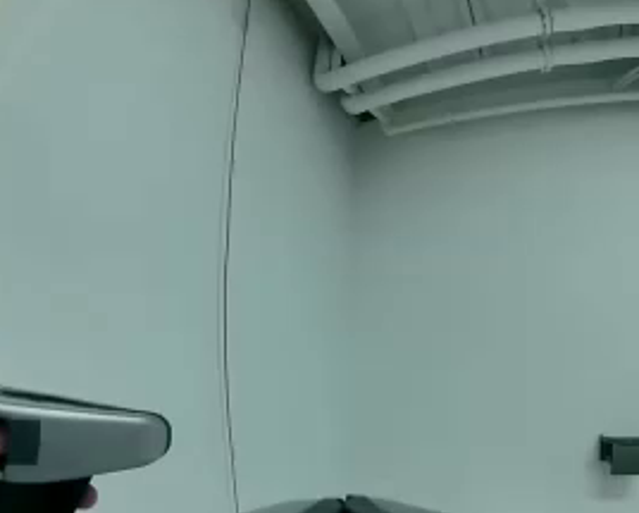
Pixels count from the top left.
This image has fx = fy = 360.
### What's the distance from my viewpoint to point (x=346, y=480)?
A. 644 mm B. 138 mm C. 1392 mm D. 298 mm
C

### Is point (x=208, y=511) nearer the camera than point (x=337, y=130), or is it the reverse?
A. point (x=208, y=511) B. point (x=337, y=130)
A

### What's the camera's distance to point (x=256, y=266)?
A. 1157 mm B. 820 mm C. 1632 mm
A

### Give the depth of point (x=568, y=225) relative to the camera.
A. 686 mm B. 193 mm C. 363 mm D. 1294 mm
D

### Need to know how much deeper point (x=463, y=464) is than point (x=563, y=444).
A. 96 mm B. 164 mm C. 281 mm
B

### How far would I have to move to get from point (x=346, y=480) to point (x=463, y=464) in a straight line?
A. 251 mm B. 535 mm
B

